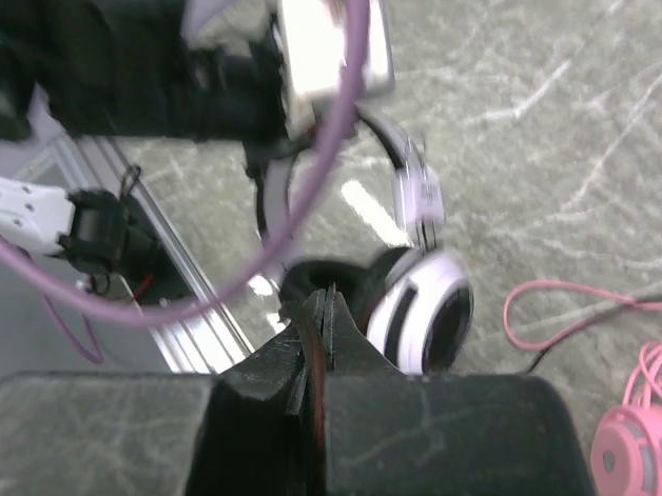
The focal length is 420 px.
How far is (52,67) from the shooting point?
0.603ft

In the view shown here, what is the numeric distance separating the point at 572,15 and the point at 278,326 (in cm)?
55.4

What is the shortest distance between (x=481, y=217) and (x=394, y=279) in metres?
0.28

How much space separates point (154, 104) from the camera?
215 millimetres

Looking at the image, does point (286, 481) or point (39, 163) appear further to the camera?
point (39, 163)

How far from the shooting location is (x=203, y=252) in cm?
56.6

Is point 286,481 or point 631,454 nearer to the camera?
point 286,481

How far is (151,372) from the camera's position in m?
0.54

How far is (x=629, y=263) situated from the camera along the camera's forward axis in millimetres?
430

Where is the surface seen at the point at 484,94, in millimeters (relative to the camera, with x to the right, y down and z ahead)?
(198, -199, 528)

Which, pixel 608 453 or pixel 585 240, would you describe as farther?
pixel 585 240

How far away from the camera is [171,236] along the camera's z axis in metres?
0.58

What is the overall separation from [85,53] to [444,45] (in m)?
0.51

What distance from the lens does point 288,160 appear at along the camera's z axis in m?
0.28

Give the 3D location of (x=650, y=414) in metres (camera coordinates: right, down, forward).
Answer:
(0.261, 0.136, 0.328)

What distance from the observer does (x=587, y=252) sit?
1.457ft

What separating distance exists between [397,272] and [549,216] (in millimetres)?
300

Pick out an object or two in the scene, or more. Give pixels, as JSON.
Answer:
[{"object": "pink cable", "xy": [507, 313]}]
